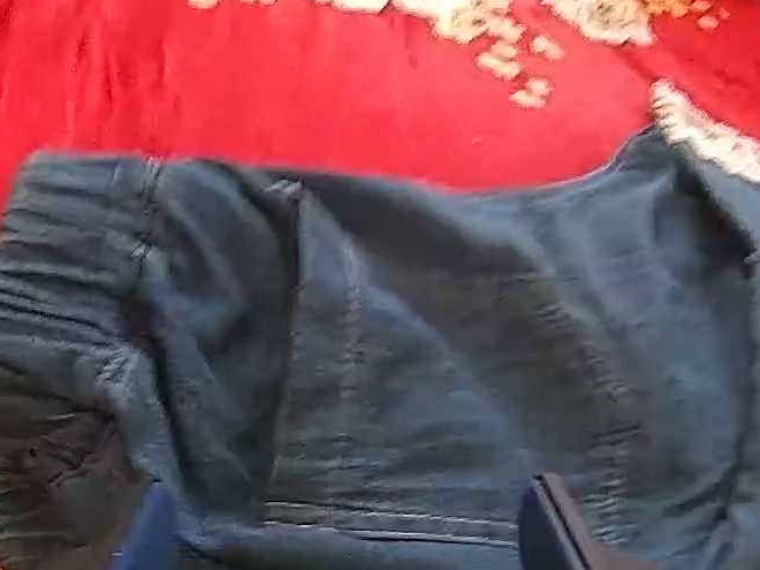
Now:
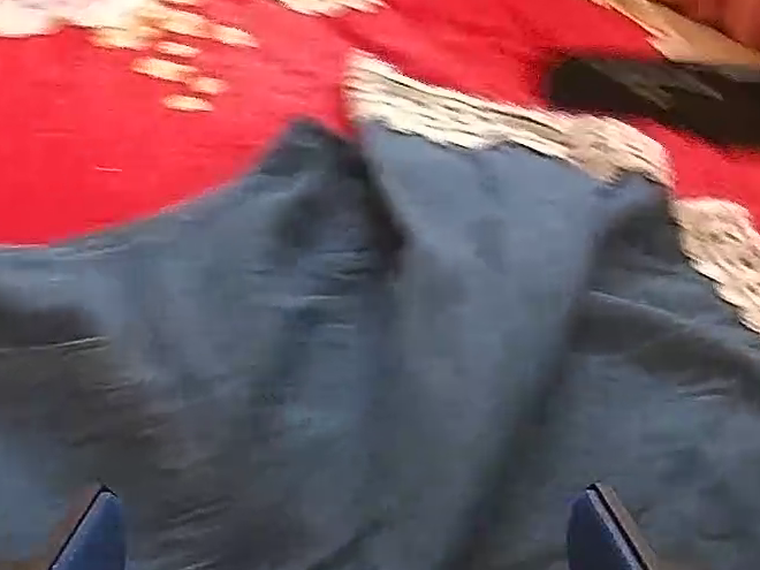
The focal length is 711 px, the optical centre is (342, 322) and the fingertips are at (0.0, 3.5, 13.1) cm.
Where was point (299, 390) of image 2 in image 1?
[678, 353]
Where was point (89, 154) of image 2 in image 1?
[454, 124]
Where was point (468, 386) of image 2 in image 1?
out of view
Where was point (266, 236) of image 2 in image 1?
[647, 221]
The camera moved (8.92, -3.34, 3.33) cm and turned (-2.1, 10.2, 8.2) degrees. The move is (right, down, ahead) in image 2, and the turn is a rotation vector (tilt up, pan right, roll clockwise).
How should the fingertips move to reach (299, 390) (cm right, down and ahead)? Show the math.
Same point in image 1: (678, 353)
Lens distortion: too large to triangulate
Depth by eye: about 21.4 cm
Right of the camera = (x - centre x) * depth / focal length = (299 - 342) * 21.4 / 711 = -1.3 cm
Down from the camera = (y - centre y) * depth / focal length = (390 - 322) * 21.4 / 711 = 2.0 cm
Offset = (right, down, depth) - fingertips = (-1.3, 2.0, 21.4) - (0.0, 3.5, 13.1) = (-1.3, -1.5, 8.3) cm
Between the fingers? no
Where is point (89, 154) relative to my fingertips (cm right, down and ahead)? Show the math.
Same point in image 1: (454, 124)
Lens distortion: too large to triangulate
Depth by eye: about 28.4 cm
Right of the camera: about -10.8 cm
Down from the camera: about -7.1 cm
Offset = (right, down, depth) - fingertips = (-10.8, -7.1, 28.4) - (0.0, 3.5, 13.1) = (-10.8, -10.6, 15.3) cm
Between the fingers? no
